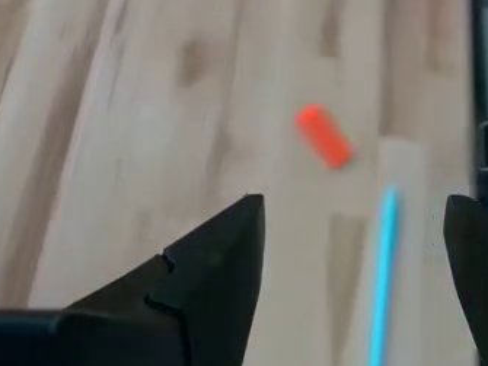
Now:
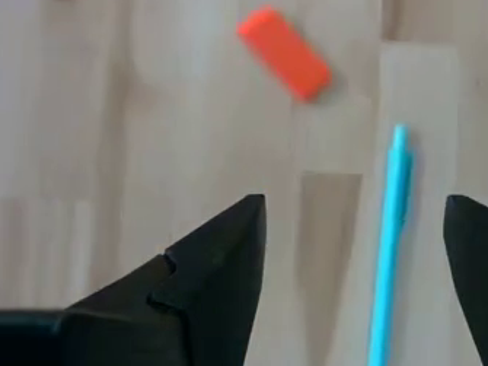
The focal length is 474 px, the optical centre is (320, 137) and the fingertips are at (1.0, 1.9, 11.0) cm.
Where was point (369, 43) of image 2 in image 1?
[371, 135]
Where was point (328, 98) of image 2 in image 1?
[348, 168]
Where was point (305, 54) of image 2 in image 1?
[336, 138]
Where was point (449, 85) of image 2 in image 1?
[418, 167]
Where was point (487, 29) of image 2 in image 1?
[439, 135]
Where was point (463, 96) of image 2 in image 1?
[427, 175]
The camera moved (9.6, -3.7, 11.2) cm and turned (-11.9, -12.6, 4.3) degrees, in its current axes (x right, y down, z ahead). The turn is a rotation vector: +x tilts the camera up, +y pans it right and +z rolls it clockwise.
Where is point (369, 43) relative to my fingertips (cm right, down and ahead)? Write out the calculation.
In image 1: (371, 135)
Lens distortion: small
Without the rotation = (371, 135) rotated by (11.9, 12.6, -4.3) degrees = (480, 24)
Shift in x = 480 - 369 = 111 px
Pixels from centre = 480 - 320 = 160 px
Depth = (focal length * move right - pixels from centre * move ahead) / shift = (474 * 9.6 - 160 * 11.2) / 111 = (4550.4 - 1792) / 111 = 2758.4 / 111 = 24.9 cm
Right of the camera = (x - centre x) * depth / focal length = (369 - 320) * 24.9 / 474 = 2.6 cm
Down from the camera = (y - centre y) * depth / focal length = (43 - 137) * 24.9 / 474 = -4.9 cm
From the fingertips = (right, down, depth) - fingertips = (2.6, -4.9, 24.9) - (1.0, 1.9, 11.0) = (1.6, -6.8, 13.9) cm
Is that point where the fingertips would close? no
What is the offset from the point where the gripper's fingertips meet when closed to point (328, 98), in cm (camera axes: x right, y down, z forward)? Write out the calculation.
In image 1: (348, 168)
Lens distortion: small
Without the rotation = (348, 168) rotated by (11.9, 12.6, -4.3) degrees = (455, 62)
Shift in x = 455 - 328 = 127 px
Pixels from centre = 455 - 320 = 135 px
Depth = (focal length * move right - pixels from centre * move ahead) / shift = (474 * 9.6 - 135 * 11.2) / 127 = (4550.4 - 1512) / 127 = 3038.4 / 127 = 23.9 cm
Right of the camera = (x - centre x) * depth / focal length = (328 - 320) * 23.9 / 474 = 0.4 cm
Down from the camera = (y - centre y) * depth / focal length = (98 - 137) * 23.9 / 474 = -2.0 cm
From the fingertips = (right, down, depth) - fingertips = (0.4, -2.0, 23.9) - (1.0, 1.9, 11.0) = (-0.6, -3.9, 12.9) cm
Is that point where the fingertips would close? no
